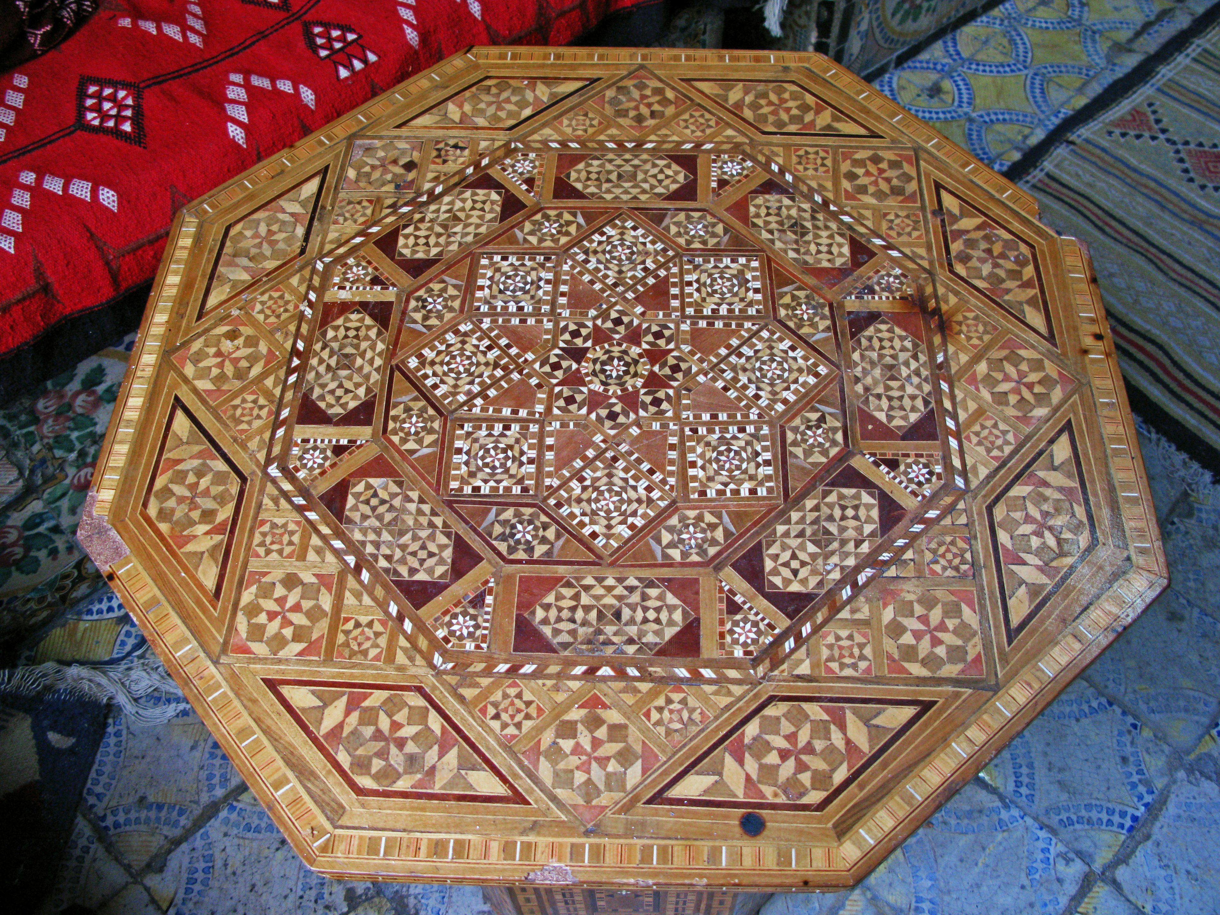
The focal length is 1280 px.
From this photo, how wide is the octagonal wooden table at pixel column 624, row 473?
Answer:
19.3 inches
